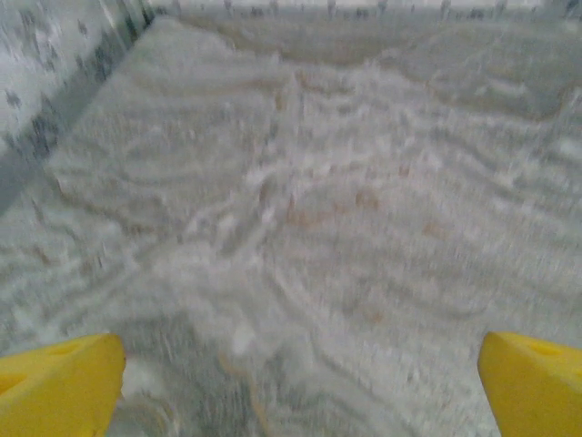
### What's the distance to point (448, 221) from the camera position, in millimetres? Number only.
206

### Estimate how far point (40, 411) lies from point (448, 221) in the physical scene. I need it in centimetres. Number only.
19.8

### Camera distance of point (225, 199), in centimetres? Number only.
22.8

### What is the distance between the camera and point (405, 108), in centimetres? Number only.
26.5

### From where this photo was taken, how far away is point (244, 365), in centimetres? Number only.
16.9

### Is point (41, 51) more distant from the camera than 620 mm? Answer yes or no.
No.

